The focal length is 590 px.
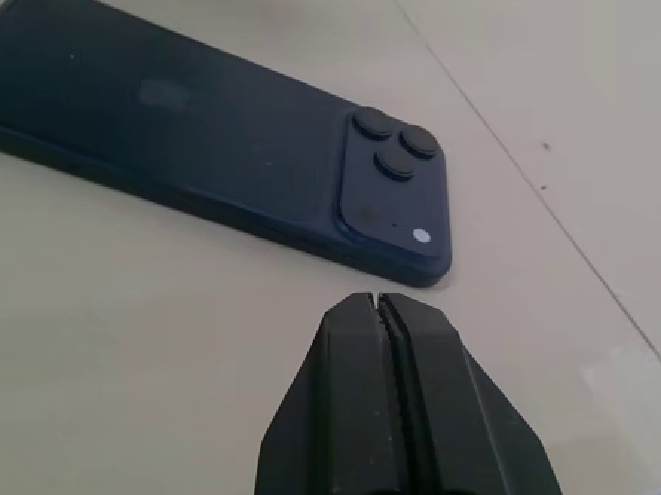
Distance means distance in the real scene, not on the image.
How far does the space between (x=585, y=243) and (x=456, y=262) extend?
7.0 centimetres

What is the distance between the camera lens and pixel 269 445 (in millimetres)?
66

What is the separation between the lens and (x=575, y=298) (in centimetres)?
21.8

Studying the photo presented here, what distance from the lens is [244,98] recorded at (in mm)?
209

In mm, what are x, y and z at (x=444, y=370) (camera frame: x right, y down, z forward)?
(14, 15, 71)

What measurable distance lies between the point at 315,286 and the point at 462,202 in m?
0.08

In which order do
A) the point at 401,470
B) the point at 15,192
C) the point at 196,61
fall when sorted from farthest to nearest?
the point at 196,61
the point at 15,192
the point at 401,470

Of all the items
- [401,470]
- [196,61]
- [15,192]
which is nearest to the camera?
[401,470]

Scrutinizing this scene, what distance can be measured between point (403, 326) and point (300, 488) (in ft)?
0.09

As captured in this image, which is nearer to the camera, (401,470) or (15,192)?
(401,470)

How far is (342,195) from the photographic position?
195 mm

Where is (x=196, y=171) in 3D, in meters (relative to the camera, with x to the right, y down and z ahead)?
(-0.041, -0.023, 0.180)

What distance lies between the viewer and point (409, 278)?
0.19m

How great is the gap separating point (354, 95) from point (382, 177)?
2.21 inches

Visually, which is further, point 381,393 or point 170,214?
point 170,214

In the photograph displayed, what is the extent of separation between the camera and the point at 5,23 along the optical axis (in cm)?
18.8

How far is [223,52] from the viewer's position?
0.720 ft

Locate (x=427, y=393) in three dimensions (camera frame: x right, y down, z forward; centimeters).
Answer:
(1.1, 1.7, 6.7)

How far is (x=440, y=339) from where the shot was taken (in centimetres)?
7.6

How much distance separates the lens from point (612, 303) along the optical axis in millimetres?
223

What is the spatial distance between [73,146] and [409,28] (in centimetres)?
19.6

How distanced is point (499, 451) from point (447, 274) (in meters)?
0.14
